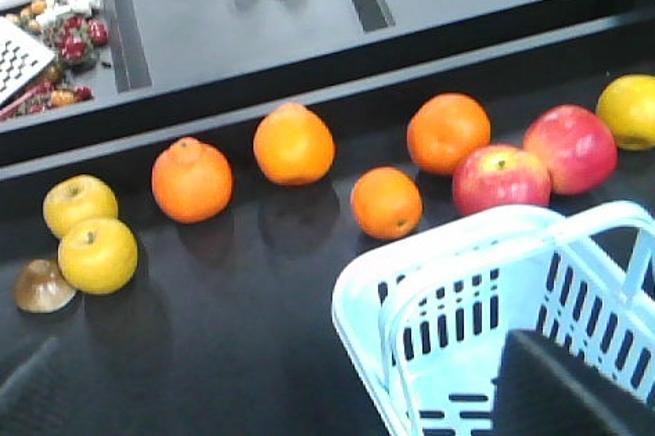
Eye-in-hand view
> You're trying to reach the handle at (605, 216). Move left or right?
Right
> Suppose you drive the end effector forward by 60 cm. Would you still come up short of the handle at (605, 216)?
No
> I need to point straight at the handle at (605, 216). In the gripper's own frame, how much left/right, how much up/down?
Right: 18.5 cm and down: 7.5 cm
